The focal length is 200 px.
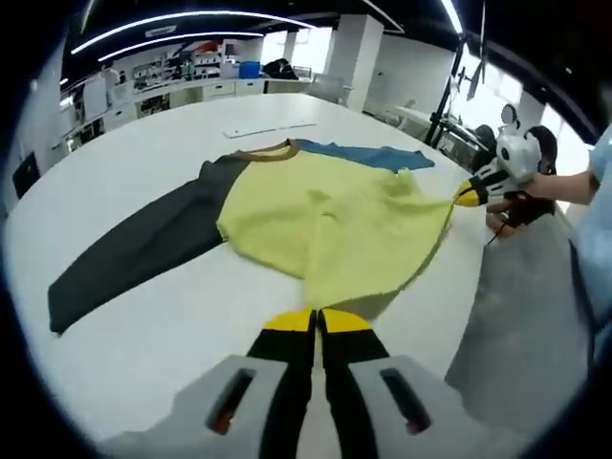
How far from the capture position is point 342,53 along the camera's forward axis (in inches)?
123.93

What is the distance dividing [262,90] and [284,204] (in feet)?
8.288

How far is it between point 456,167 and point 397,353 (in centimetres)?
74.7

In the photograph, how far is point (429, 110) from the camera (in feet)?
11.391

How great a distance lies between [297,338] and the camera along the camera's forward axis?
0.076m

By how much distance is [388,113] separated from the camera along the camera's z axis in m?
2.674

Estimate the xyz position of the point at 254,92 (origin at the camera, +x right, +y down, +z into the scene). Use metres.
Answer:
(-0.742, -1.628, 2.016)

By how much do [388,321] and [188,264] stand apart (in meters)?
0.212

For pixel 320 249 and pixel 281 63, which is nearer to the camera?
pixel 320 249

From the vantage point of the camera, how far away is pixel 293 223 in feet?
0.807

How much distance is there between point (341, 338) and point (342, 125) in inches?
26.94

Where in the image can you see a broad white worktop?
[134, 163]

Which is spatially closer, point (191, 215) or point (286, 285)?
point (286, 285)

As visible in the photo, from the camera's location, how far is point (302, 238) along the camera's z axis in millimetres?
231

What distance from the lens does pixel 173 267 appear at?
0.562ft

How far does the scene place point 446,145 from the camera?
161.9 centimetres

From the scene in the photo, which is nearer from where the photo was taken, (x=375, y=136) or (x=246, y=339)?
(x=246, y=339)

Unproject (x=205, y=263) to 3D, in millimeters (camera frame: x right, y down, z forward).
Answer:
(-114, 40, 185)
